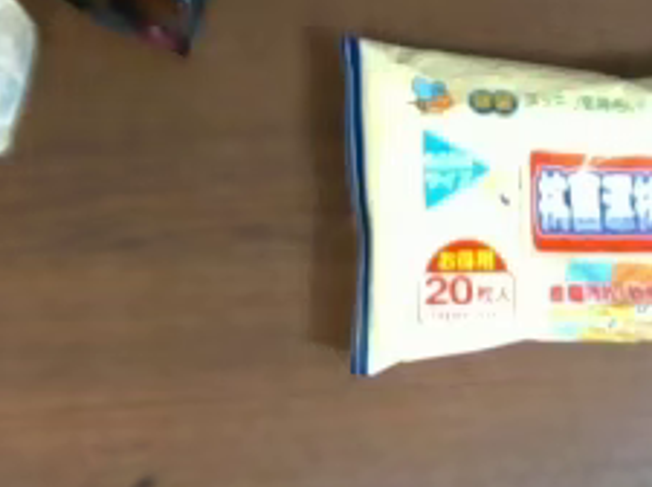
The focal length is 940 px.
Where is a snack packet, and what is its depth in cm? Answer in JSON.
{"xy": [592, 204], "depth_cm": 39.0}
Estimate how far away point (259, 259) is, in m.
0.39
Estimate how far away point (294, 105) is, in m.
0.40
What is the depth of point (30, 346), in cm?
36.0
